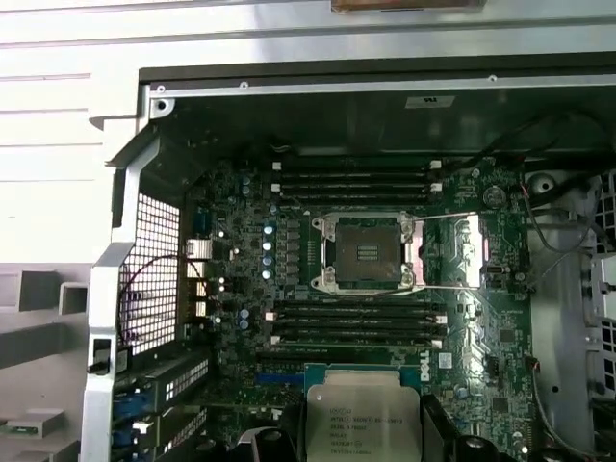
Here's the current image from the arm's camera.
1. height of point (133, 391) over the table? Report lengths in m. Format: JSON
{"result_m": 0.13}
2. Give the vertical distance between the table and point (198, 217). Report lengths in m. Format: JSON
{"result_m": 0.03}
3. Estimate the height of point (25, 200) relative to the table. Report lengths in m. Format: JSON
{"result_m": 0.00}
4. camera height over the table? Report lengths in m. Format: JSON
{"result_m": 0.37}
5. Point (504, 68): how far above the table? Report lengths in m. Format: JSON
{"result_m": 0.17}
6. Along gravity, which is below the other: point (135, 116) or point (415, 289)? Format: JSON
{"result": "point (415, 289)"}
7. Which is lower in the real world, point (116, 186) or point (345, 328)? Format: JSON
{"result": "point (345, 328)"}
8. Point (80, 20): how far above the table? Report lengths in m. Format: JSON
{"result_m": 0.00}
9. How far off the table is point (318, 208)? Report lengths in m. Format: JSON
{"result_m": 0.02}
